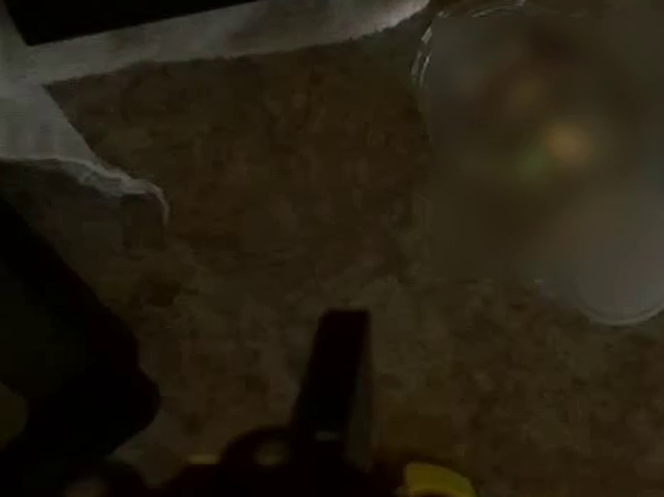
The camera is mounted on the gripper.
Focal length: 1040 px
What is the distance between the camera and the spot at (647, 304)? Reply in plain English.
I'd estimate 0.212 metres.

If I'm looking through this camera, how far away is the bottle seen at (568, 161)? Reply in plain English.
That's 0.231 metres.

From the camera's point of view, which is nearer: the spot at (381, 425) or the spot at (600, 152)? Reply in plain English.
The spot at (600, 152) sits closer.

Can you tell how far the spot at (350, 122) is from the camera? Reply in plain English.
Maybe 0.398 metres.

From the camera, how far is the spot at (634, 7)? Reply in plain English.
About 0.379 metres from the camera.

